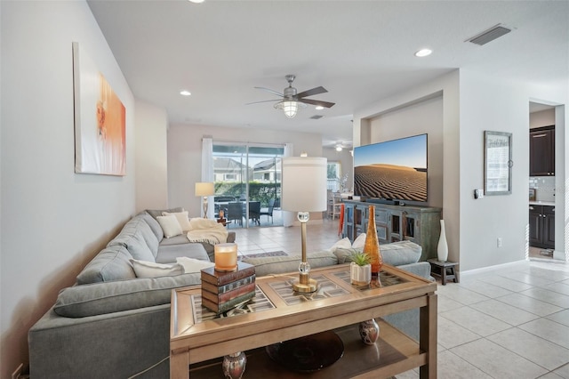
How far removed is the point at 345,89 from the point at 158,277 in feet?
12.6

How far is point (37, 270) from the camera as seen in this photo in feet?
4.63

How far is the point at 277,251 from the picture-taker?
5004 mm

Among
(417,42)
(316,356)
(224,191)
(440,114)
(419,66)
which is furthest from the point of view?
(224,191)

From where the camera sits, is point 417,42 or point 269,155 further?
point 269,155

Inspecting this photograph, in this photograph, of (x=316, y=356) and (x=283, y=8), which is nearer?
(x=316, y=356)

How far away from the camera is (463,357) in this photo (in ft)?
6.48

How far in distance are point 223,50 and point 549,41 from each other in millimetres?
3504

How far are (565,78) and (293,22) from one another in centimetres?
431

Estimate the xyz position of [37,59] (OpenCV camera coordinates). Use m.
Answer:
(-1.32, -0.70, 1.41)

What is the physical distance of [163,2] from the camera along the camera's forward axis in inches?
83.4

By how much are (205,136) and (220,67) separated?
3821 millimetres

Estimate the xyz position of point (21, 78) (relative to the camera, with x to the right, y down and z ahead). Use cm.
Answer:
(-126, -53, 127)

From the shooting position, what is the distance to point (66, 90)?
1.73 m

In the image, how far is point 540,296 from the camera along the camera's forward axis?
2.99 m

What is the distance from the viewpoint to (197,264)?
5.52 ft

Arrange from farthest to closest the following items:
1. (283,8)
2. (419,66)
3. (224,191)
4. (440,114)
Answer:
(224,191), (440,114), (419,66), (283,8)

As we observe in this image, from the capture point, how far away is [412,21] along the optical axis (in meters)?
2.41

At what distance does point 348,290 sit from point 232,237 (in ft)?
9.83

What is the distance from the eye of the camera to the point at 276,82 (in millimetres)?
3900

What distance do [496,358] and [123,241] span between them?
9.76 ft

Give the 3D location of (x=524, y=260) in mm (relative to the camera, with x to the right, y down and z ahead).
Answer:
(3690, 1089, 4055)

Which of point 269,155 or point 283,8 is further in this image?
point 269,155
